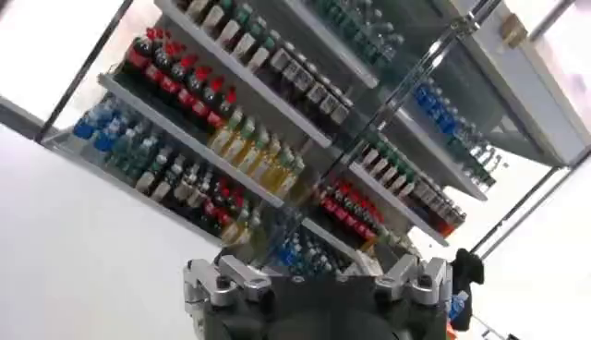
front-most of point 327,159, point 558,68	point 327,159
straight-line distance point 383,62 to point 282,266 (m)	1.11
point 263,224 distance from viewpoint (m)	1.50
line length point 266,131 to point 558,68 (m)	1.88
